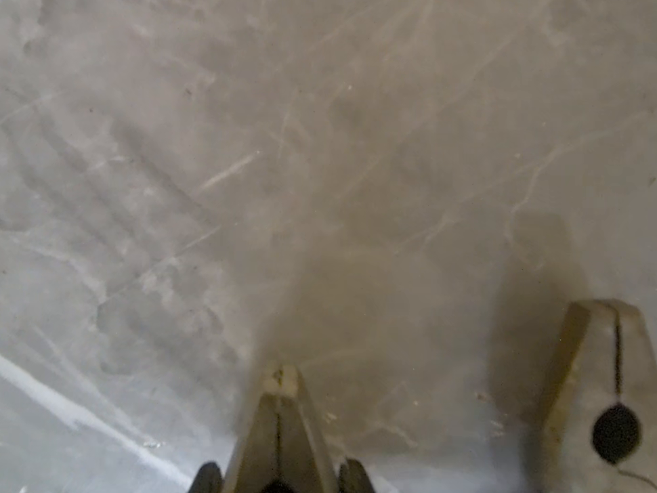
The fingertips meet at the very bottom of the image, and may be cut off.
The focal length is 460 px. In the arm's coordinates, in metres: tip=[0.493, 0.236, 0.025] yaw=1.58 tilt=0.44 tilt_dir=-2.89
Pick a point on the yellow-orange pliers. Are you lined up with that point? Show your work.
Yellow-orange pliers: at (609, 452)
Spot straight below the gripper: (273, 487)
Error right in the picture ~ 0.065 m
Error up in the picture ~ 0.011 m
Picture right, in the arm's axes = (cos(yaw), sin(yaw)) = (cos(1.58), sin(1.58)) = (-0.009, 1.000)
Picture up, in the arm's axes = (-sin(yaw), cos(yaw)) = (-1.000, -0.009)
Move = error right * picture right + error up * picture up = 0.065 * (-0.009, 1.000) + 0.011 * (-1.000, -0.009) = (-0.012, 0.065) m
Target = tip + move = (0.493, 0.236) + (-0.012, 0.065) = (0.481, 0.301) m
Length of the move = sqrt((-0.012)**2 + 0.065**2) = 0.066 m
Lined up (within 0.02 m)? 0.066 >= 0.02, so no
